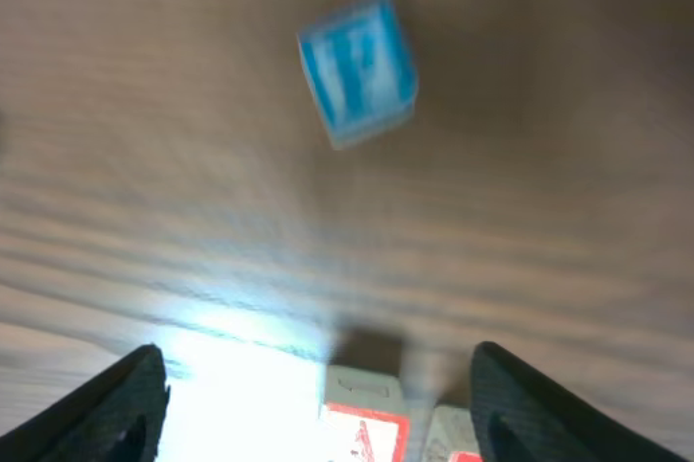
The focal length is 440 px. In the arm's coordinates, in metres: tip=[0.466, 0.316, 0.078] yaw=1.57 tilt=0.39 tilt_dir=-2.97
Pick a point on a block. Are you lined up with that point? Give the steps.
Block: pixel (361, 414)
Going straight down, the gripper lands at: (326, 294)
Error right in the picture ≈ 0.014 m
Error up in the picture ≈ -0.036 m
Picture right, in the arm's axes = (cos(yaw), sin(yaw)) = (cos(1.57), sin(1.57)) = (0.001, 1.000)
Picture up, in the arm's axes = (-sin(yaw), cos(yaw)) = (-1.000, 0.001)
Move = error right * picture right + error up * picture up = 0.014 * (0.001, 1.000) + (-0.036) * (-1.000, 0.001) = (0.036, 0.014) m
Goal = tip + move = (0.466, 0.316) + (0.036, 0.014) = (0.502, 0.330) m
Length of the move = sqrt(0.036^2 + 0.014^2) = 0.039 m
Lined up (within 0.02 m)? 0.039 >= 0.02, so no
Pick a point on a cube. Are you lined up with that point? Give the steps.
Cube: pixel (451, 437)
Going straight down, the gripper lands at: (326, 294)
Error right in the picture ≈ 0.047 m
Error up in the picture ≈ -0.048 m
Picture right, in the arm's axes = (cos(yaw), sin(yaw)) = (cos(1.57), sin(1.57)) = (0.001, 1.000)
Picture up, in the arm's axes = (-sin(yaw), cos(yaw)) = (-1.000, 0.001)
Move = error right * picture right + error up * picture up = 0.047 * (0.001, 1.000) + (-0.048) * (-1.000, 0.001) = (0.048, 0.047) m
Goal = tip + move = (0.466, 0.316) + (0.048, 0.047) = (0.514, 0.363) m
Length of the move = sqrt(0.048^2 + 0.047^2) = 0.067 m
Lined up (within 0.02 m)? 0.067 >= 0.02, so no
